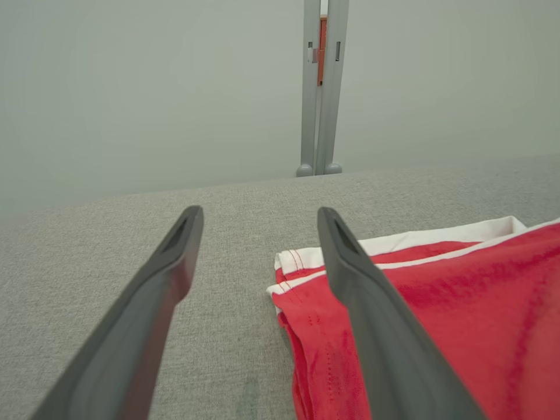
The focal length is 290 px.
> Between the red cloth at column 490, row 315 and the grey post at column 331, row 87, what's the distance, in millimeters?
521 millimeters
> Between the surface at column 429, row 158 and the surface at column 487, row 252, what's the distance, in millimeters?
585 millimeters
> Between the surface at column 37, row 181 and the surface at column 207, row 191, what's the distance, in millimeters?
531 millimeters
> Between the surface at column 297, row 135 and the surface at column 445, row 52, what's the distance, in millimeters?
339 millimeters
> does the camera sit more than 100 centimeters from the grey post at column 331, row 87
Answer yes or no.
No.
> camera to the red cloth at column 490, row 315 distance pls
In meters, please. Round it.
Somewhere near 0.19 meters.
